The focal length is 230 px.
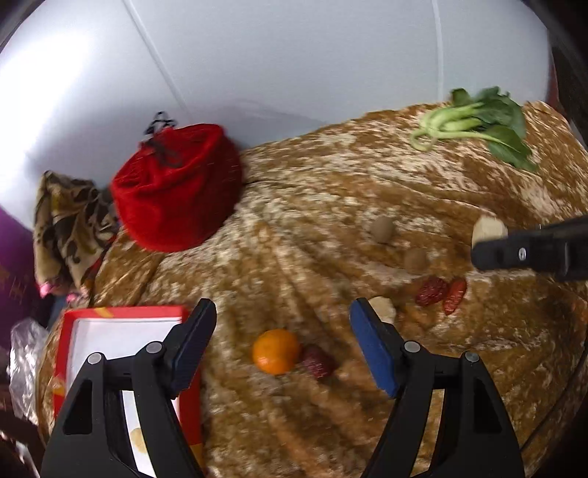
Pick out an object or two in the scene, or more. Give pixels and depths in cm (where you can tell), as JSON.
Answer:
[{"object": "orange tangerine", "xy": [276, 350], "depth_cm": 14.2}, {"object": "plastic bag", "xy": [22, 353]}, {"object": "red date", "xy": [318, 360], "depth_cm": 13.8}, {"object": "pale chunk", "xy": [137, 439]}, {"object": "patterned cloth", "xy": [70, 224]}, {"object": "red velvet pouch", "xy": [176, 187], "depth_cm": 19.3}]

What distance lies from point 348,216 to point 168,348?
0.590 feet

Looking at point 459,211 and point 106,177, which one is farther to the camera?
point 106,177

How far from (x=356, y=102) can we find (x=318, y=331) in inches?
11.94

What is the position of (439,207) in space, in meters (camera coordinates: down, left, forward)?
(-0.031, -0.141, 0.169)

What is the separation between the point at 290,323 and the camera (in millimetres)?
167

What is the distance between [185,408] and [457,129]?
1.348 feet

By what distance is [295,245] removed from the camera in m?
0.192

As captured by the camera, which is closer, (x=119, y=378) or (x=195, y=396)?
(x=119, y=378)

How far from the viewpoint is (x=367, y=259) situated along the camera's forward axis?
178mm

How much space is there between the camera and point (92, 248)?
252 mm

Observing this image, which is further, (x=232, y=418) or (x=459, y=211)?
(x=459, y=211)

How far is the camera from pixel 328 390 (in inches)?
5.24

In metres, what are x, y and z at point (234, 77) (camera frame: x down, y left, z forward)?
(-0.212, 0.064, 0.232)

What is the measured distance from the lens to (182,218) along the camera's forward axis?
0.683ft

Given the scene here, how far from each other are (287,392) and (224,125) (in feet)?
1.067

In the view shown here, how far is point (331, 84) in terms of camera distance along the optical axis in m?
0.249

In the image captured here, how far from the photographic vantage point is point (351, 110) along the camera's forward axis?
284 mm
